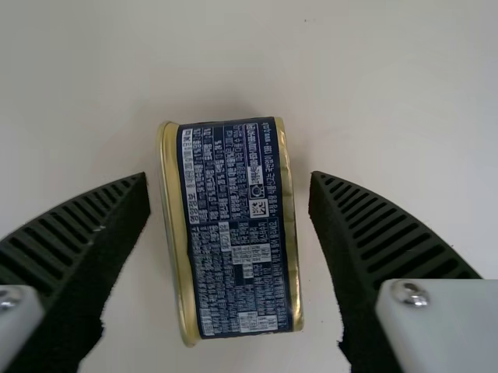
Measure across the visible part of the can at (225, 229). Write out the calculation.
Real span ~ 5.5 cm
Endpoints: (167, 235), (295, 222)
Apparent span = sqrt((295 - 167)**2 + (235 - 222)**2) = 129 px
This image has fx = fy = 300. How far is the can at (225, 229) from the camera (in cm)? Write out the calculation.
Distance from the camera = focal length * real span / apparent span = 300 * 5.5 / 129 = 12.8 cm
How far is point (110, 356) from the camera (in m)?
0.195
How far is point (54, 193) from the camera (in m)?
0.187
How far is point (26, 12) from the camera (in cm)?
17.7
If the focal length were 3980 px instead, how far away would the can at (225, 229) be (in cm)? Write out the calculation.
Distance from the camera = focal length * real span / apparent span = 3980 * 5.5 / 129 = 169.7 cm
